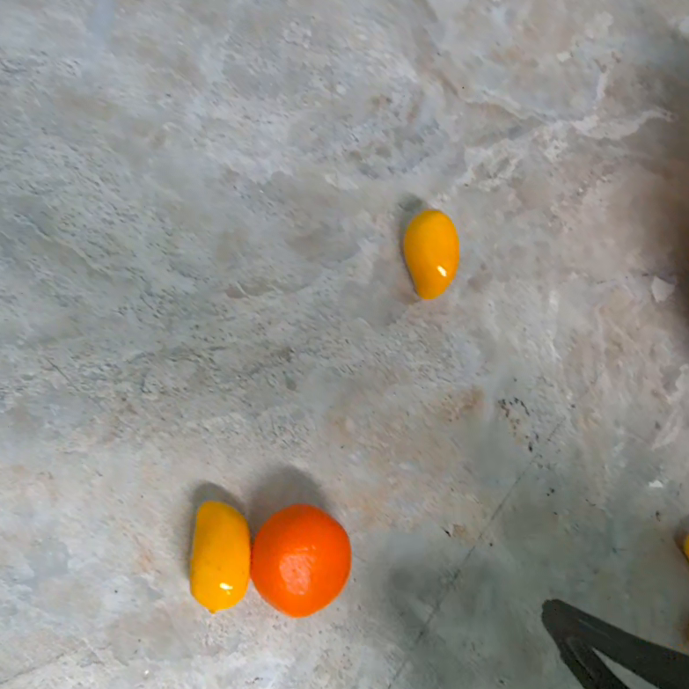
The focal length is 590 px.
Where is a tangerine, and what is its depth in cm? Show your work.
Position in the image: (303, 548)
Edge pixels: (266, 600), (334, 520)
Apparent span = √((334 − 266)² + (600 − 520)²) = 105 px
Actual span ≈ 4.0 cm
Distance = focal length × actual span ÷ apparent span = 590 × 4.0 ÷ 105 = 22.5 cm
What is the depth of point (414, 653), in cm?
28.2
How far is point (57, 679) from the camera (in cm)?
22.6
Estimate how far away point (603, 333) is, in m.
0.343
